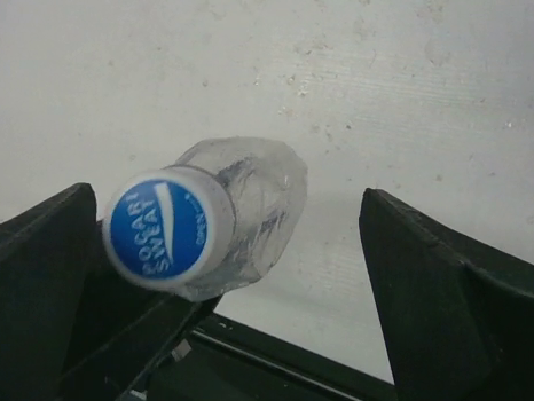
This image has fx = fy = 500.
* **the white cap z distance from camera:** 119 millimetres
* **fingertip-to-labelled bottle lateral offset:** 5 millimetres left
* **L/R of the white cap w.r.t. gripper:** left
